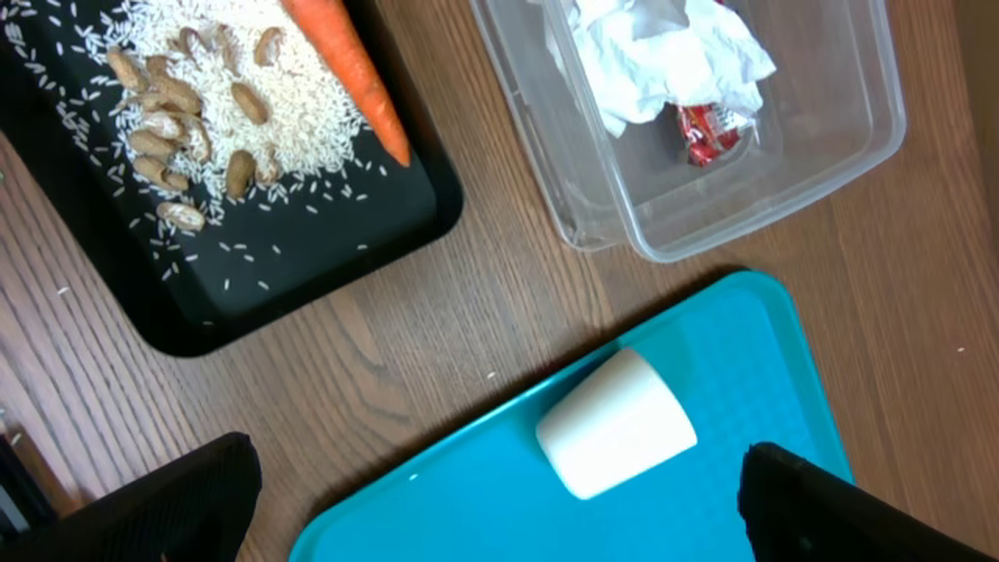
If the gripper moved a little to the right in this view, would it get closer to the carrot?
no
After turning the image a quarter turn clockwise, would the carrot sit above or below the white cup?
above
If the gripper visits the white cup and then comes home, is the homeward part of the trip rightward as seen from the wrist camera?
no
